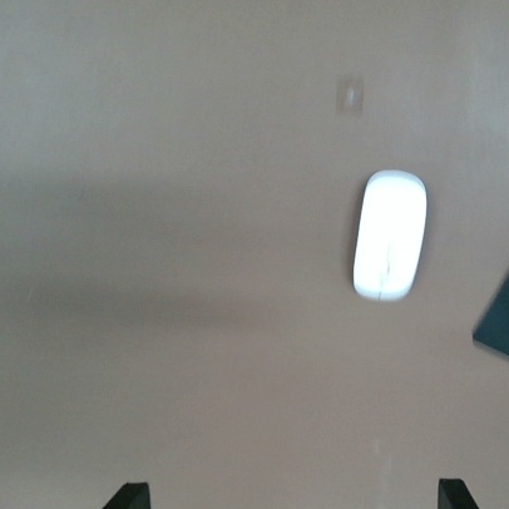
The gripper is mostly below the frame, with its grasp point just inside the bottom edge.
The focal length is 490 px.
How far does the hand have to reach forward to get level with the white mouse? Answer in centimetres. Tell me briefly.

Roughly 28 cm ahead of the tips.

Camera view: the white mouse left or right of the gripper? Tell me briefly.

Easy: right.

